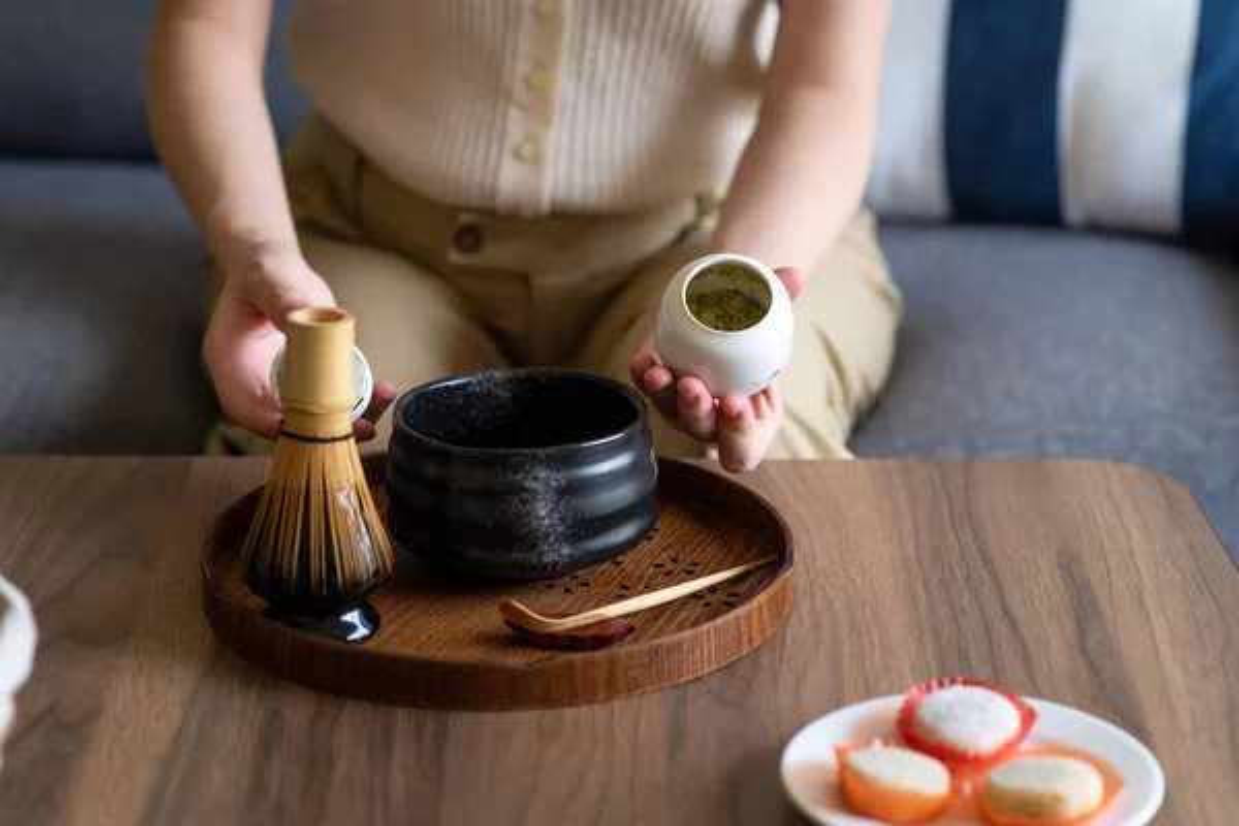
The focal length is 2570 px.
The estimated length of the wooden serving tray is 24.3 cm.
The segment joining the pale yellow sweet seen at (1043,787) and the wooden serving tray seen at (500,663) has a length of 22.8 cm.
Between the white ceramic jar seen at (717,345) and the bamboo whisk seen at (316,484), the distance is 20.2 cm.
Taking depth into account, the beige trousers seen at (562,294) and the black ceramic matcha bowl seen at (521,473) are 48.1 cm apart.
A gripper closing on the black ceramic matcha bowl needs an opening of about 11.7 cm.
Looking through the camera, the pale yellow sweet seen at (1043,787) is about 96.6 cm away.
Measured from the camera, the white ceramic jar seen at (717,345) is 116.1 cm away.
